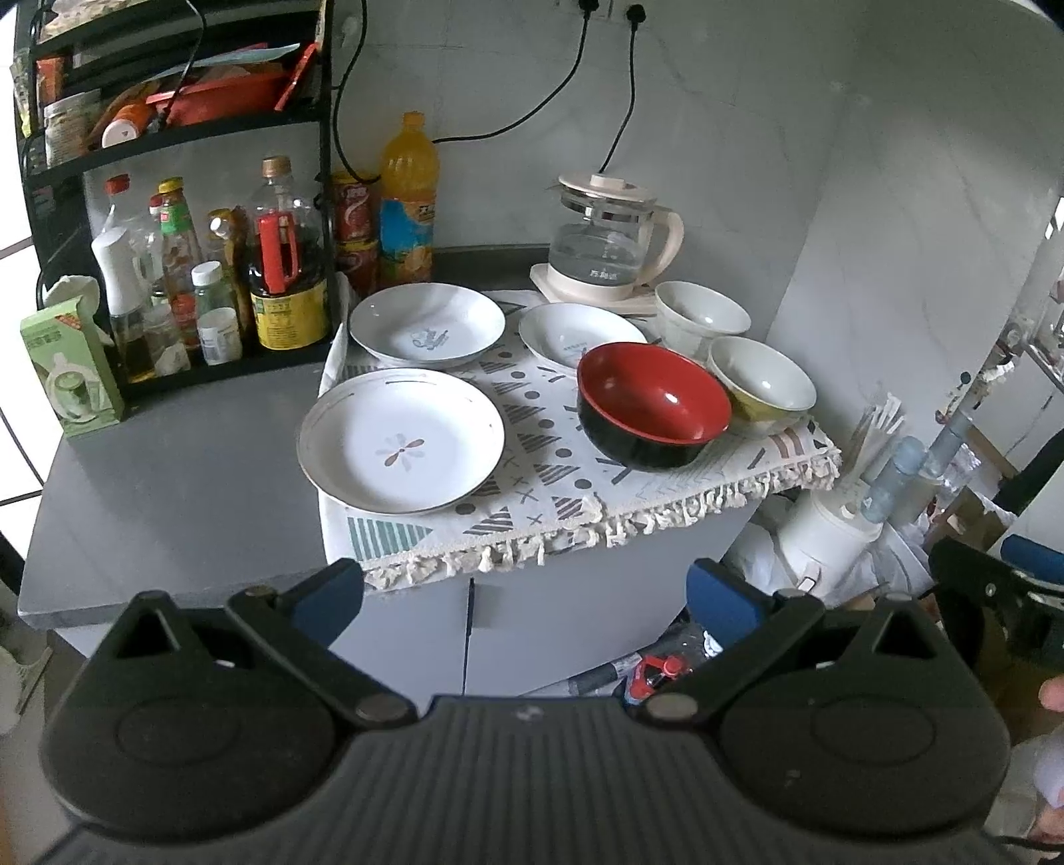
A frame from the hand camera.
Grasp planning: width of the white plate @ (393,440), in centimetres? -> 20.8 centimeters
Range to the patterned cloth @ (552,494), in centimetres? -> 49.5 centimeters
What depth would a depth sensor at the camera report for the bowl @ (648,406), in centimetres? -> 57.9 centimeters
